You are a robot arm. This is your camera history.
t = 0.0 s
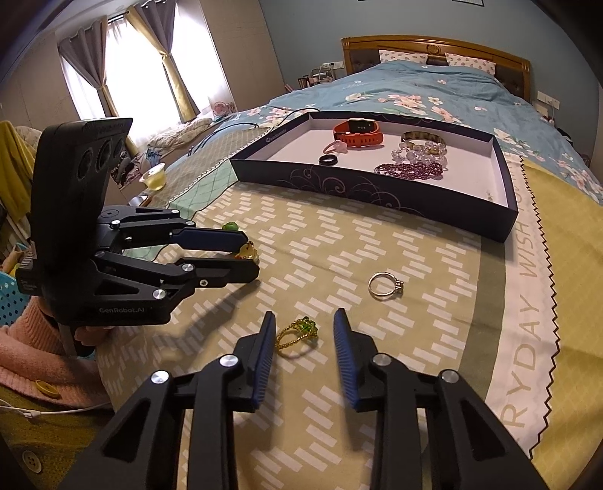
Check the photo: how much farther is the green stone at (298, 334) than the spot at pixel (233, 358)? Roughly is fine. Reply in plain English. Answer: Depth-wise, the green stone at (298, 334) exceeds the spot at pixel (233, 358) by 55 millimeters.
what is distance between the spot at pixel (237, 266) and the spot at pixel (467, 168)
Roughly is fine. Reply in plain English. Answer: The 3D distance between the spot at pixel (237, 266) and the spot at pixel (467, 168) comes to 262 millimeters.
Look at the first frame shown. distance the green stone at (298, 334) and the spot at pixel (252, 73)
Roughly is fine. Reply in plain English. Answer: As the crow flies, the green stone at (298, 334) to the spot at pixel (252, 73) is 2885 millimeters.
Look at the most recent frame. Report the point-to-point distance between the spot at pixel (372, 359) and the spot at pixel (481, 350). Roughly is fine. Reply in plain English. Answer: The distance of the spot at pixel (372, 359) from the spot at pixel (481, 350) is about 77 millimeters.
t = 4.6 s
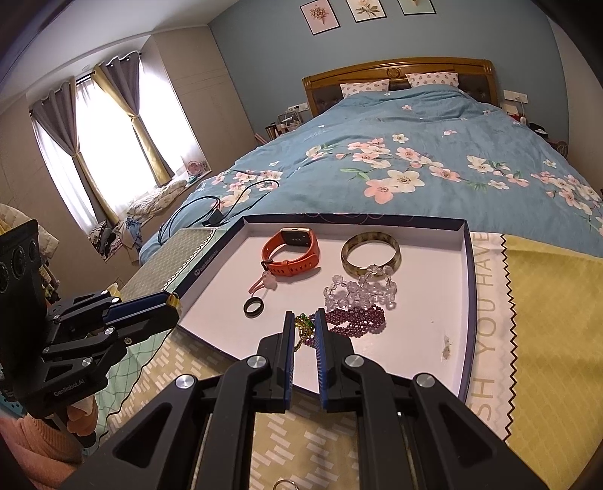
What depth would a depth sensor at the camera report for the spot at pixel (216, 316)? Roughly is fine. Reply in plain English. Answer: The z-distance from the camera to the spot at pixel (216, 316) is 243 millimeters.
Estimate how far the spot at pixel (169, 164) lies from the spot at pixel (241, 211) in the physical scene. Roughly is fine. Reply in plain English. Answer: A string stretched from the spot at pixel (241, 211) to the spot at pixel (169, 164) would measure 2110 millimeters.
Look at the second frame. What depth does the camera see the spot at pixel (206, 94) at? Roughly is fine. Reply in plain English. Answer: Measured from the camera, the spot at pixel (206, 94) is 1941 millimeters away.
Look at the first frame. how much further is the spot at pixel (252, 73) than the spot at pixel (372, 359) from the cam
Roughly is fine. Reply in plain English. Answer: From the camera, the spot at pixel (252, 73) is more distant than the spot at pixel (372, 359) by 1869 millimeters.
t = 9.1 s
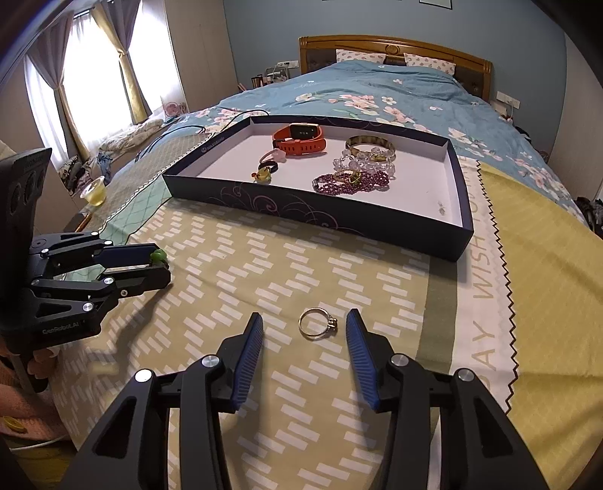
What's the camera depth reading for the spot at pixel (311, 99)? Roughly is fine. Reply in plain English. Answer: Seen from the camera, the spot at pixel (311, 99) lies at a depth of 620 millimeters.
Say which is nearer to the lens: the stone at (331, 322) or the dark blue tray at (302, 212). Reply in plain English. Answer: Checking the stone at (331, 322) against the dark blue tray at (302, 212), the one with less depth is the stone.
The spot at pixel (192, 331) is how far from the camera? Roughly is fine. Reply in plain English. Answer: The distance between the camera and the spot at pixel (192, 331) comes out to 132 millimeters.
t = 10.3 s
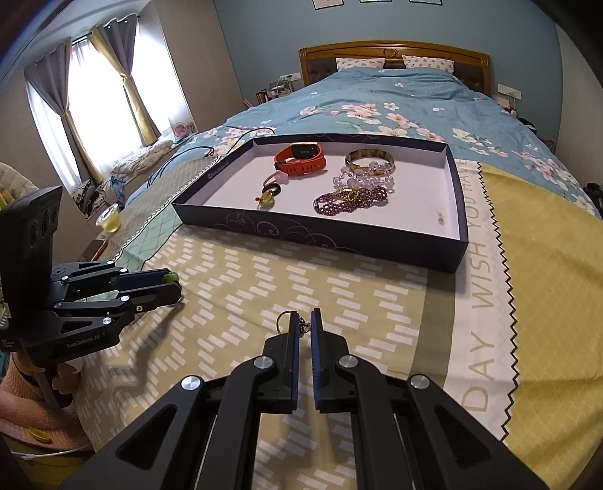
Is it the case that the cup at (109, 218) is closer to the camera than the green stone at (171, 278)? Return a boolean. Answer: false
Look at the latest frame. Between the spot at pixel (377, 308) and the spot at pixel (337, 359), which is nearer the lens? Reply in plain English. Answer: Checking the spot at pixel (337, 359) against the spot at pixel (377, 308), the one with less depth is the spot at pixel (337, 359).
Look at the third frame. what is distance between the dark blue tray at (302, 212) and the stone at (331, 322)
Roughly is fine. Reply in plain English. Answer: The estimated distance from the stone at (331, 322) to the dark blue tray at (302, 212) is 88 millimeters.
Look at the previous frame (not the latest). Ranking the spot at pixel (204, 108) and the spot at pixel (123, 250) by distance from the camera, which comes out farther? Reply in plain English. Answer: Comparing how far the spot at pixel (204, 108) and the spot at pixel (123, 250) are from the camera, the farther is the spot at pixel (204, 108).
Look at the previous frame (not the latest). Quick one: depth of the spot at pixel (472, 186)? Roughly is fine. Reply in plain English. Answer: The estimated depth of the spot at pixel (472, 186) from the camera is 206 millimeters.
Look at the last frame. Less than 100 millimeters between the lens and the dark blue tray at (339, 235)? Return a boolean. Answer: false
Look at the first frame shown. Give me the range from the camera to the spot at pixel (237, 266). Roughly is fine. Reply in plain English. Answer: The range from the camera to the spot at pixel (237, 266) is 149 millimeters.
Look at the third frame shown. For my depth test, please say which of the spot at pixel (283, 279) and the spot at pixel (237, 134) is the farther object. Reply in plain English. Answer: Between the spot at pixel (237, 134) and the spot at pixel (283, 279), the one that lies farther from the camera is the spot at pixel (237, 134).
